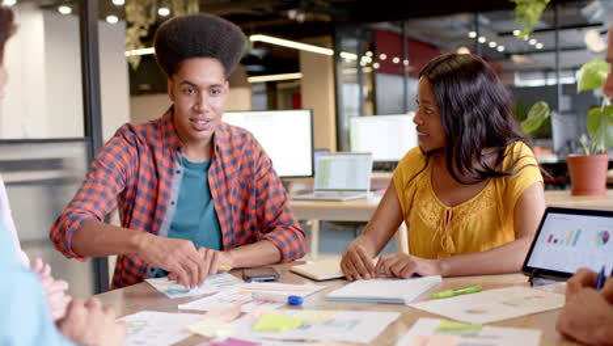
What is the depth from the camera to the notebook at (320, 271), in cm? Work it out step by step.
Opposite edges: (290, 271), (340, 265)
Physical span parallel to the image plane ≈ 14.9 cm
Span in pixels = √((340 - 290)² + (271 - 265)²) = 50 px
Focal length ≈ 590 px
Distance from the camera = focal length × physical span / span in pixels = 590 × 14.9 / 50 = 175.8 cm
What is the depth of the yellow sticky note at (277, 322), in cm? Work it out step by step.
Opposite edges: (256, 321), (302, 323)
Physical span parallel to the image plane ≈ 9.1 cm
Span in pixels = √((302 - 256)² + (323 - 321)²) = 46 px
Distance from the camera = focal length × physical span / span in pixels = 590 × 9.1 / 46 = 116.7 cm
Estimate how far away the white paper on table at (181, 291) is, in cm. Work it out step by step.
Opposite edges: (153, 288), (242, 281)
Physical span parallel to the image plane ≈ 24.1 cm
Span in pixels = √((242 - 153)² + (288 - 281)²) = 89 px
Distance from the camera = focal length × physical span / span in pixels = 590 × 24.1 / 89 = 159.8 cm
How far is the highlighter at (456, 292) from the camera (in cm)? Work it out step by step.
Opposite edges: (431, 296), (482, 287)
Physical span parallel to the image plane ≈ 12.0 cm
Span in pixels = √((482 - 431)² + (296 - 287)²) = 52 px
Distance from the camera = focal length × physical span / span in pixels = 590 × 12.0 / 52 = 136.2 cm
